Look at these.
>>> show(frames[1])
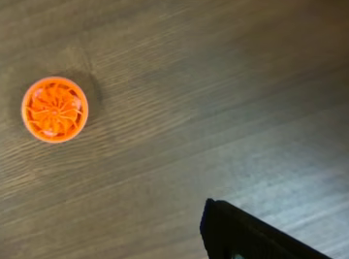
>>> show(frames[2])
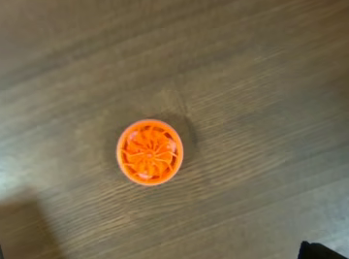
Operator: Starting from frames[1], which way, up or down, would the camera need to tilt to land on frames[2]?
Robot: up
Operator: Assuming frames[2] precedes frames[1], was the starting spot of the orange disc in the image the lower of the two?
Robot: yes
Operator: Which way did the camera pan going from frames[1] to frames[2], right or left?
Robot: left
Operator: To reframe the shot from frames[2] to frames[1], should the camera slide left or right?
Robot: right
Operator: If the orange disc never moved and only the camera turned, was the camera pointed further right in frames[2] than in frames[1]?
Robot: no
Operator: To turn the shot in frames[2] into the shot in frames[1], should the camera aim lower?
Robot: yes
